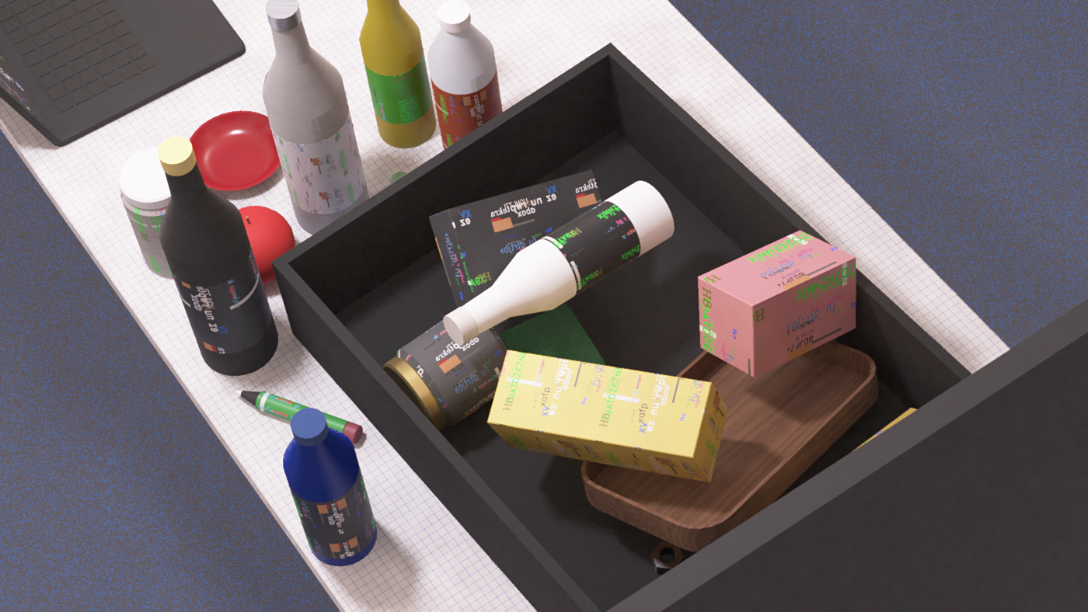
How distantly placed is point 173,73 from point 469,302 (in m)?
0.53

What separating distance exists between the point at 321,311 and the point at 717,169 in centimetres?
39.8

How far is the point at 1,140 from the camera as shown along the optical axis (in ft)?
11.50

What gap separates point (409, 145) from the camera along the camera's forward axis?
2.31 metres

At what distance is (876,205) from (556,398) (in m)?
1.44

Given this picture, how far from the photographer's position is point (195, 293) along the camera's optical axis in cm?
206.7

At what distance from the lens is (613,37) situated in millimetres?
2381

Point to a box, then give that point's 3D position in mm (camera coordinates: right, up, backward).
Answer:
(777, 303), at (203, 2, -1983)

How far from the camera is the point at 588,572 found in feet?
6.66

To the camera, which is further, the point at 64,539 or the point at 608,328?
the point at 64,539

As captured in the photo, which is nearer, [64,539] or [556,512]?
[556,512]

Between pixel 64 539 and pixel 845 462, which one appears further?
pixel 64 539

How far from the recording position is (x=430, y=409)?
2.06 metres

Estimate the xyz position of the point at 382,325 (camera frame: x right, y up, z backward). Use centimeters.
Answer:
(-15.5, -1.8, -219.5)

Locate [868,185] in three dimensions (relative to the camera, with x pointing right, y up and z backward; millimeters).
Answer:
(474, 176, -3338)

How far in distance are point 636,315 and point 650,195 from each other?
145 millimetres

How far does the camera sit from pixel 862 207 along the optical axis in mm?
2235

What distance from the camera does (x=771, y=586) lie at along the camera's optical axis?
1501 mm
